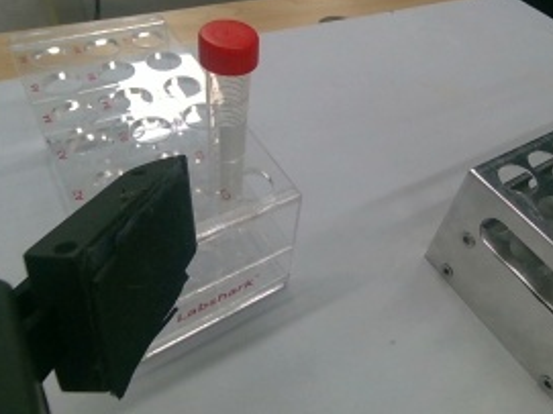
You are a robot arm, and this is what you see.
Query: is the red screw cap over 0.83 cm wide
Result: Yes
Query: please estimate depth for the red screw cap
Result: 14.9 cm
